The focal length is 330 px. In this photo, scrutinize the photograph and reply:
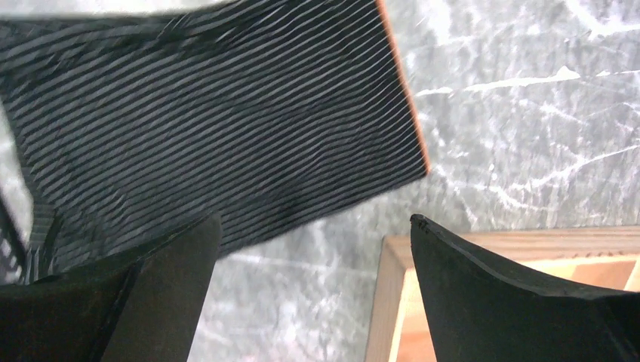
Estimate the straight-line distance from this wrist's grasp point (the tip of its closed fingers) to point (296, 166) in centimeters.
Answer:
9.8

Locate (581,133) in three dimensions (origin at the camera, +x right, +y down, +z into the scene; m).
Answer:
(0.226, -0.041, 0.286)

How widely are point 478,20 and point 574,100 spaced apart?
117 millimetres

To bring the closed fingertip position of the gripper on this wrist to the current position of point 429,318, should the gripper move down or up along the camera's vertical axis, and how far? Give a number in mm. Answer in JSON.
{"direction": "down", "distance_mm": 33}

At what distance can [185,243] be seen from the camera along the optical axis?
0.112 metres

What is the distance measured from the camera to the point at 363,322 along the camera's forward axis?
316mm

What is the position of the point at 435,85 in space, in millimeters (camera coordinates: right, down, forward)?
(82, -70, 244)

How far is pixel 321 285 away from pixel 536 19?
10.67 inches

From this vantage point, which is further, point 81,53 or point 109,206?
point 109,206

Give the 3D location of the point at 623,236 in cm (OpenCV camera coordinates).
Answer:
(28.8, 5.5, 31.5)

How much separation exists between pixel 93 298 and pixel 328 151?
7.24 inches

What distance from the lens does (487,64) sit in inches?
9.70

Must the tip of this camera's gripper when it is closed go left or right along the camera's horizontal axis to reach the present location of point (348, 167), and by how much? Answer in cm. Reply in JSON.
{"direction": "right", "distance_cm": 2.3}

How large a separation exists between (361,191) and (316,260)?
73 millimetres

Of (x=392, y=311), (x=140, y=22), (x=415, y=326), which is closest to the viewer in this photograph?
(x=140, y=22)

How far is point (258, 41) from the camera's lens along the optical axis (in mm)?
207

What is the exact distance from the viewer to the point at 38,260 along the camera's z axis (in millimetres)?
232

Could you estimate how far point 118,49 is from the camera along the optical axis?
19.7cm

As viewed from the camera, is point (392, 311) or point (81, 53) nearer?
point (81, 53)

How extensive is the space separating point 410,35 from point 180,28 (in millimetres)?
151

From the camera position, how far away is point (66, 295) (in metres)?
0.062

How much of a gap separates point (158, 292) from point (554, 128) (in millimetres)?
316

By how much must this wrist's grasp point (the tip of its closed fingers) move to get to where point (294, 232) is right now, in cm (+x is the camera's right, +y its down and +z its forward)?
(-2.0, 2.4, 11.7)

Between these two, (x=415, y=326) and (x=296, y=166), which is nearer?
(x=296, y=166)

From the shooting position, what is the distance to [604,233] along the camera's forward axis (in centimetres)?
31.7

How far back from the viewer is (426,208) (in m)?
0.282

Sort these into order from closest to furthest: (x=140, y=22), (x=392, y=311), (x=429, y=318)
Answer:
1. (x=429, y=318)
2. (x=140, y=22)
3. (x=392, y=311)
